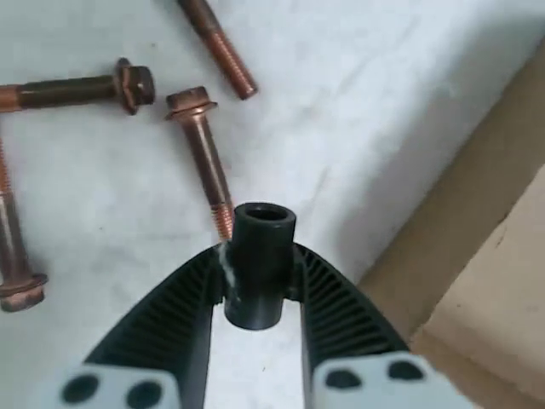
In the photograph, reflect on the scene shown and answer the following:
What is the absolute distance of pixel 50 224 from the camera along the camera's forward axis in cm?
18.4

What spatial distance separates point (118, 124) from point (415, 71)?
0.144 meters

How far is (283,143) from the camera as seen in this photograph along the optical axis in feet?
0.609

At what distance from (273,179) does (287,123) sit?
2.7 cm

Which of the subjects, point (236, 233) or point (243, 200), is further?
point (243, 200)

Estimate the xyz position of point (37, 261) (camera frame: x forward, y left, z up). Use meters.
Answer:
(0.186, 0.118, -0.027)

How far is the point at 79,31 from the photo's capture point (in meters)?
0.168

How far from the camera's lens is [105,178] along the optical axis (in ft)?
0.599

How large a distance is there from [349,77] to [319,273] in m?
0.109

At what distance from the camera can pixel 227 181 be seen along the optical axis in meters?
0.187

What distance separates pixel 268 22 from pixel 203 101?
4.9 cm

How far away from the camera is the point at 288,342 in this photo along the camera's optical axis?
0.203 meters

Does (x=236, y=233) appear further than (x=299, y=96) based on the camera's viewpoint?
No

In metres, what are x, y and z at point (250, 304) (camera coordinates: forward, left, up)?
(0.122, 0.009, -0.032)

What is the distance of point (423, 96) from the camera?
19.2 cm

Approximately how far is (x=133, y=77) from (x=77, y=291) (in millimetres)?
108

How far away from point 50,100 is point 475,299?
239 millimetres

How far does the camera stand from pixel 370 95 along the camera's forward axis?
0.620 ft

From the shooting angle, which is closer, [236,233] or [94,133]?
[236,233]

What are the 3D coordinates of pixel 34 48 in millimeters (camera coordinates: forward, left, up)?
(168, 107, 69)

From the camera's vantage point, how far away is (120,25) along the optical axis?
169 mm
